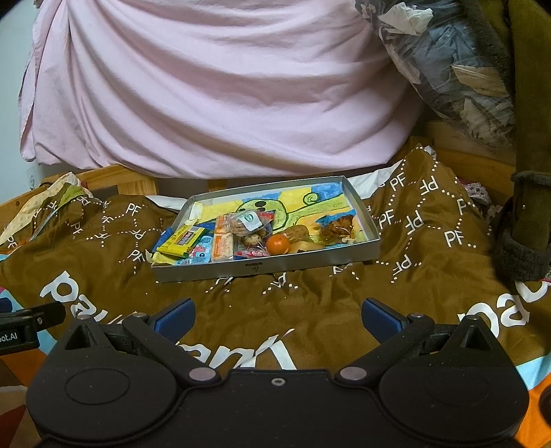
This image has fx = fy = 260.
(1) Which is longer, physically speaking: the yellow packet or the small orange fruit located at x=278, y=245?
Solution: yellow packet
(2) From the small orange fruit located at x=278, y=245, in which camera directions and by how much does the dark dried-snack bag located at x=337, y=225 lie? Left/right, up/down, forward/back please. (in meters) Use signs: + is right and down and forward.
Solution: +0.093, -0.030, +0.033
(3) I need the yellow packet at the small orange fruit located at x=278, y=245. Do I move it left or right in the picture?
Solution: right
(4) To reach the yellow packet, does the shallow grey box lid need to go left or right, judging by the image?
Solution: left
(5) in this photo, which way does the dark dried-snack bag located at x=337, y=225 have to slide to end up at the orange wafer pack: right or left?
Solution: left
